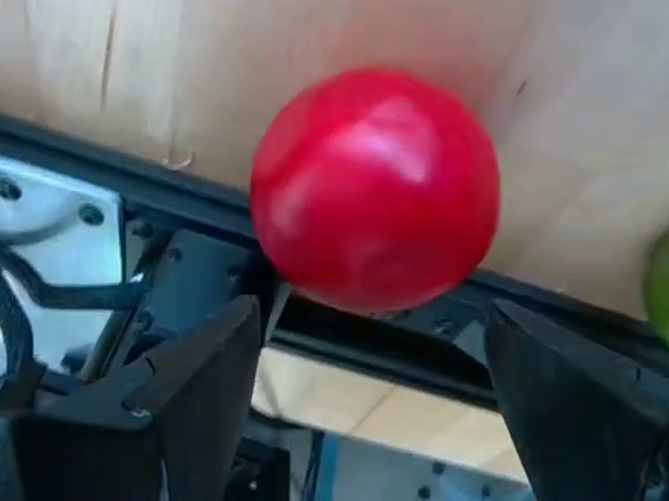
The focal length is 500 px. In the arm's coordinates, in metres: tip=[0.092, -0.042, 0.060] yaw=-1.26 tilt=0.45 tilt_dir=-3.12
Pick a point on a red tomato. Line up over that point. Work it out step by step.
Red tomato: at (373, 176)
Spot straight below the gripper: (369, 266)
Offset right in the image: about -0.002 m
Offset up in the image: about 0.021 m
Image right, in the arm's axes = (cos(yaw), sin(yaw)) = (cos(-1.26), sin(-1.26)) = (0.306, -0.952)
Image up, in the arm's axes = (-sin(yaw), cos(yaw)) = (0.952, 0.306)
Move = offset right * image right + offset up * image up = -0.002 * (0.306, -0.952) + 0.021 * (0.952, 0.306) = (0.019, 0.008) m
Target = tip + move = (0.092, -0.042) + (0.019, 0.008) = (0.111, -0.034) m
Length of the move = sqrt(0.019^2 + 0.008^2) = 0.021 m
Already lined up (within 0.02 m)? 0.021 >= 0.02, so no
